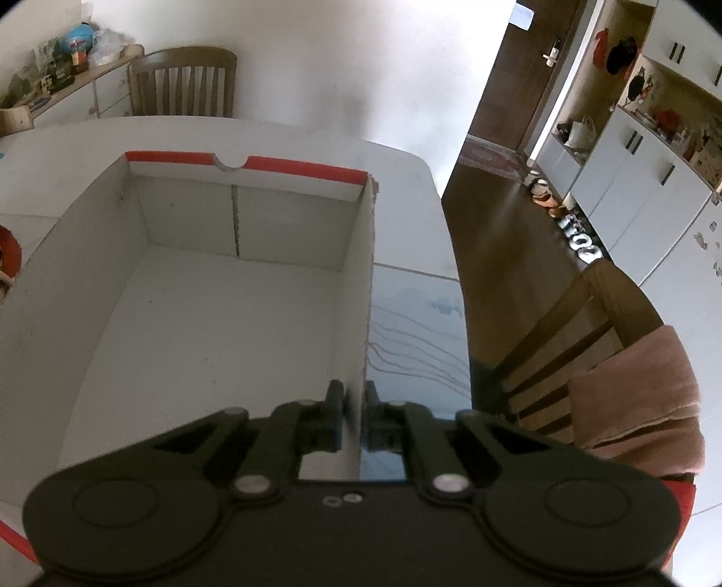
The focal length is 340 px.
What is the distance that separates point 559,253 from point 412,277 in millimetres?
1864

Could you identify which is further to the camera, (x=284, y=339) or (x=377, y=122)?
(x=377, y=122)

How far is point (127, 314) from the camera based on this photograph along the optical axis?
236 millimetres

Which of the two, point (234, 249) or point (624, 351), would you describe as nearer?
point (234, 249)

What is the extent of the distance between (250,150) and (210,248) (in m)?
0.211

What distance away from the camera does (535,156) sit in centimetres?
232.4

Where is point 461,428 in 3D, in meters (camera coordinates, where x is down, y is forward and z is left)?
(0.031, 0.084, -0.028)

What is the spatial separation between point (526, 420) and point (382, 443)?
0.651 m

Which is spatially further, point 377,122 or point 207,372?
point 377,122

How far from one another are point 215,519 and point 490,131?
3.035 m

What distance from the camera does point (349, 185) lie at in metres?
0.229

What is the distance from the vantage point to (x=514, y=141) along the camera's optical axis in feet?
7.953

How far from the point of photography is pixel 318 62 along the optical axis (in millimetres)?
893

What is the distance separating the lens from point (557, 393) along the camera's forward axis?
1.729 feet

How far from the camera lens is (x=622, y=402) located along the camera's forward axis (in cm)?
34.5

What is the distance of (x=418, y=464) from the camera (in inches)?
2.59

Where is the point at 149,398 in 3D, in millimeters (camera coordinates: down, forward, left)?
(62, 205, 153)

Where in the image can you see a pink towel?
[641, 397]
